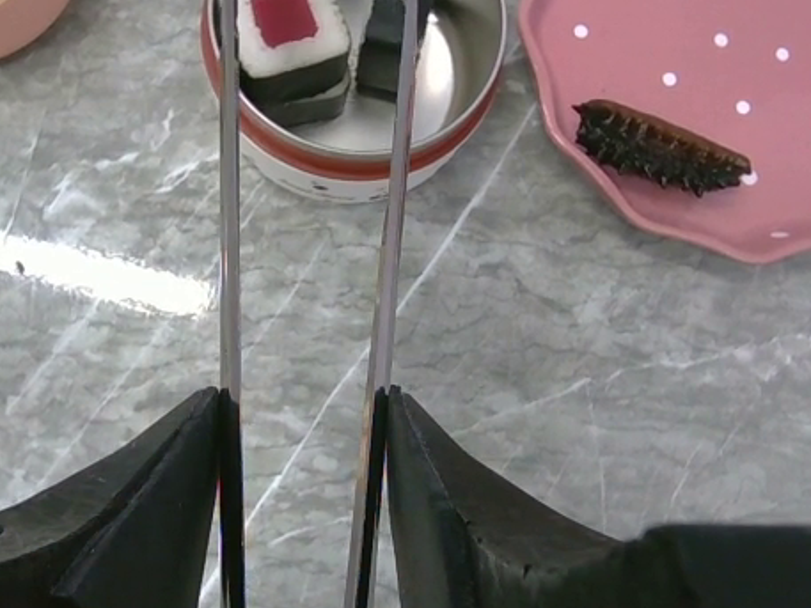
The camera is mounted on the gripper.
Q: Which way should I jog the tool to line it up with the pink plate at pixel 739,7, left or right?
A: Right.
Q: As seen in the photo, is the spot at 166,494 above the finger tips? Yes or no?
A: No.
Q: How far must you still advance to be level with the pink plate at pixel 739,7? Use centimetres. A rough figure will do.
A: 23 cm.
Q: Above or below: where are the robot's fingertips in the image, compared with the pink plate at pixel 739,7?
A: Below.
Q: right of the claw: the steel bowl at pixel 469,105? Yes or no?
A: Yes.
